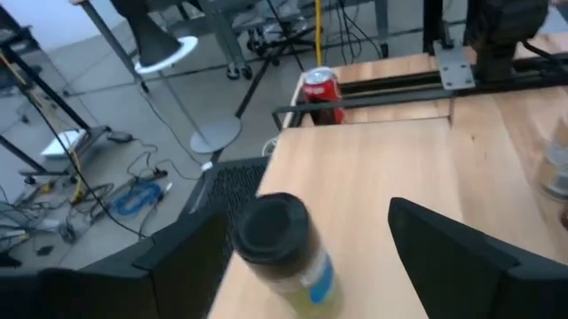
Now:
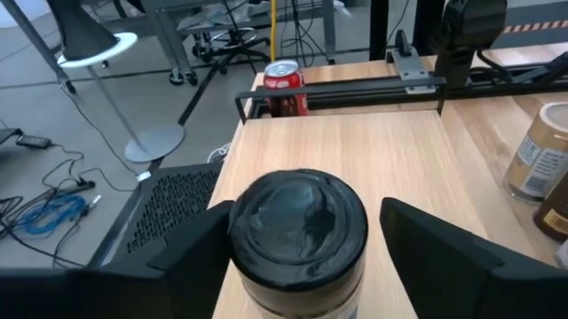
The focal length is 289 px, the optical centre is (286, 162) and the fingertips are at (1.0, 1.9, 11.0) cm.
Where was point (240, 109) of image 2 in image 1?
[277, 121]
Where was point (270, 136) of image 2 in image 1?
[302, 144]
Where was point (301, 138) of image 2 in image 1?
[327, 146]
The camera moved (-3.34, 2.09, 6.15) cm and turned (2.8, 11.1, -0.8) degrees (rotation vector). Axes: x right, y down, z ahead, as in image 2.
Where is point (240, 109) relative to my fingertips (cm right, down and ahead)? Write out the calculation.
Same point in image 1: (277, 121)
Lens distortion: small
Without the rotation = (277, 121) rotated by (-2.8, -11.1, 0.8) degrees = (221, 134)
Shift in y = 134 - 109 = 25 px
Pixels from centre = 134 - 162 = -28 px
Depth = (focal length × move down - pixels from centre × move ahead) / shift = (289 × 2.09 - (-28) × 6.15) / 25 = (604.01 - (-172.2)) / 25 = 776.21 / 25 = 31.0 cm
Right of the camera = (x - centre x) × depth / focal length = (240 - 286) × 31.0 / 289 = -4.9 cm
Down from the camera = (y - centre y) × depth / focal length = (109 - 162) × 31.0 / 289 = -5.7 cm
Offset = (right, down, depth) - fingertips = (-4.9, -5.7, 31.0) - (1.0, 1.9, 11.0) = (-5.9, -7.6, 20.0) cm
Is that point where the fingertips would close? no
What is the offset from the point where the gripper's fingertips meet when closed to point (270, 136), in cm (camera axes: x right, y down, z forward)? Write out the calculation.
Same point in image 1: (302, 144)
Lens distortion: small
Without the rotation = (302, 144) rotated by (-2.8, -11.1, 0.8) degrees = (246, 158)
Shift in x = 246 - 270 = -24 px
Pixels from centre = 246 - 286 = -40 px
Depth = (focal length × move right - pixels from centre × move ahead) / shift = (289 × (-3.34) - (-40) × 6.15) / (-24) = (-965.26 - (-246)) / (-24) = -719.26 / (-24) = 30.0 cm
Right of the camera = (x - centre x) × depth / focal length = (270 - 286) × 30.0 / 289 = -1.7 cm
Down from the camera = (y - centre y) × depth / focal length = (136 - 162) × 30.0 / 289 = -2.7 cm
Offset = (right, down, depth) - fingertips = (-1.7, -2.7, 30.0) - (1.0, 1.9, 11.0) = (-2.7, -4.6, 19.0) cm
Is that point where the fingertips would close? no
